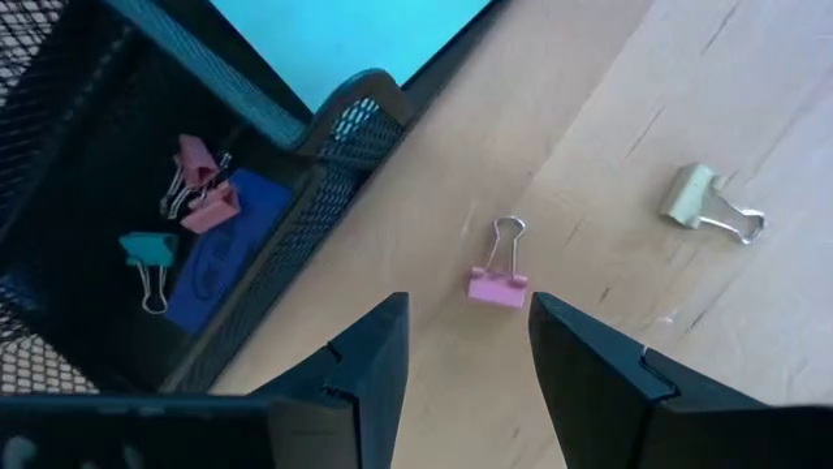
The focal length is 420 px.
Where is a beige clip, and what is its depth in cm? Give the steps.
Pixel: (704, 206)
Opposite edges: (672, 184), (761, 229)
Span in the image = √((761 - 672)² + (229 - 184)²) = 100 px
Physical span ≈ 2.7 cm
Depth = focal length · physical span / span in the image = 420 · 2.7 / 100 = 11.3 cm
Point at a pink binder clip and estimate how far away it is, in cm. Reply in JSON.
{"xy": [499, 282], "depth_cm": 12.2}
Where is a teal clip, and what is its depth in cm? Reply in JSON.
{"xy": [147, 254], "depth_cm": 12.6}
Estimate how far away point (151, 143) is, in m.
0.127
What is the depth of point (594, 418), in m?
0.068
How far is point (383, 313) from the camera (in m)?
0.091
